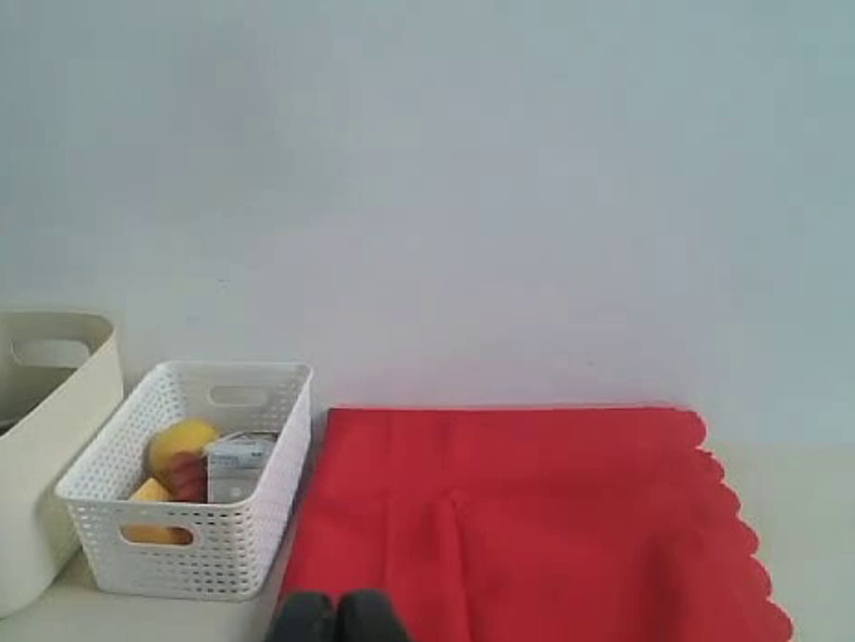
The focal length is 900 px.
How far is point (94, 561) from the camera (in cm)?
65.5
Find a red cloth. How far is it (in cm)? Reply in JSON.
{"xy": [563, 561], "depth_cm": 63.5}
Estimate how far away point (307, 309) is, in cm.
76.2
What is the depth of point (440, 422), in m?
0.78
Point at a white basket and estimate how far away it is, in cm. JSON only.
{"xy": [256, 396], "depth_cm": 80.5}
